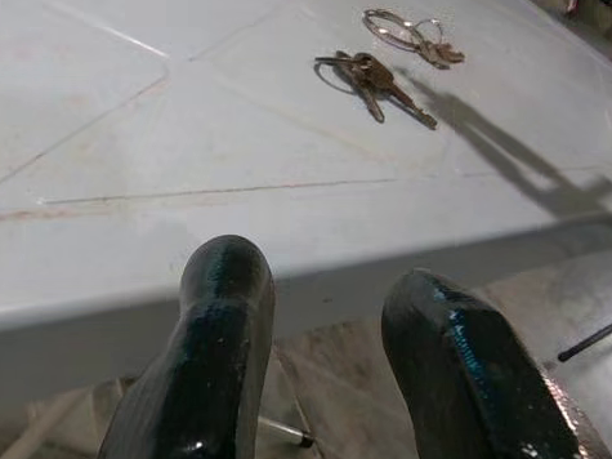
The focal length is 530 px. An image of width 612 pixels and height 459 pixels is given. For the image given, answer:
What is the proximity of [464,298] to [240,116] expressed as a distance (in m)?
0.136

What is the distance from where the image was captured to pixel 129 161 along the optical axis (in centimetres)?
15.8

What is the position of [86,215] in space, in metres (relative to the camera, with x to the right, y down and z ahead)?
(-0.058, -0.004, 0.138)

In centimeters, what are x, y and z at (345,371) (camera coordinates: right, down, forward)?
(7.7, 27.8, 101.2)

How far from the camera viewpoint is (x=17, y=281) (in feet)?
0.387

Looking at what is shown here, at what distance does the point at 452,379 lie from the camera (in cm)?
6.7

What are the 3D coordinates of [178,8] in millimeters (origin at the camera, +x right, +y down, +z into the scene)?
(-57, -99, 238)

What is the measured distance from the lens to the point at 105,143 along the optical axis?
0.159m

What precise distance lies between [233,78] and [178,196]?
3.07 inches

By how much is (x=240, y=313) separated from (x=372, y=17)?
0.959 feet

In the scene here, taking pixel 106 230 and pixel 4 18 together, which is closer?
pixel 106 230

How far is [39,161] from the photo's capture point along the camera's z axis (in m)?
0.145

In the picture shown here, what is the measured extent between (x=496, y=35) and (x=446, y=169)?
0.780 ft

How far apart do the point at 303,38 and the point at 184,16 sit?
61 mm

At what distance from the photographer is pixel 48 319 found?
116 mm

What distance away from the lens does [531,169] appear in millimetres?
265

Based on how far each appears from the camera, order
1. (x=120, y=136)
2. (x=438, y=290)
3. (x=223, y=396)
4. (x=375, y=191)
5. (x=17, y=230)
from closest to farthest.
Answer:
(x=223, y=396)
(x=438, y=290)
(x=17, y=230)
(x=120, y=136)
(x=375, y=191)

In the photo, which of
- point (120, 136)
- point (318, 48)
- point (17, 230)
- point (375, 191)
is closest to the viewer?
point (17, 230)

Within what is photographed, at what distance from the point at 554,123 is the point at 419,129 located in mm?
129

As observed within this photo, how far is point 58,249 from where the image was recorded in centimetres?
12.8

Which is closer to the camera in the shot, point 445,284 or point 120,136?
point 445,284

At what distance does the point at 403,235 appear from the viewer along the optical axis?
0.609 ft
